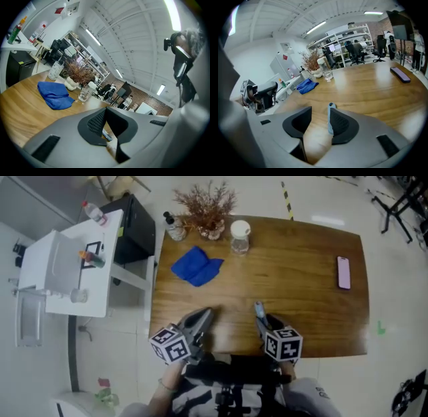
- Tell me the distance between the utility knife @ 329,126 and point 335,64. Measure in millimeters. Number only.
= 2125
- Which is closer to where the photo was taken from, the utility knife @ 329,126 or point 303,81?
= utility knife @ 329,126
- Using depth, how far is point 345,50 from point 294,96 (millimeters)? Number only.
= 3222
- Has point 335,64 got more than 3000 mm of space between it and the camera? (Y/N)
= N
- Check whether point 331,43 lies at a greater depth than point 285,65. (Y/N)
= Y
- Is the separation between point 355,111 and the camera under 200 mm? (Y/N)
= Y
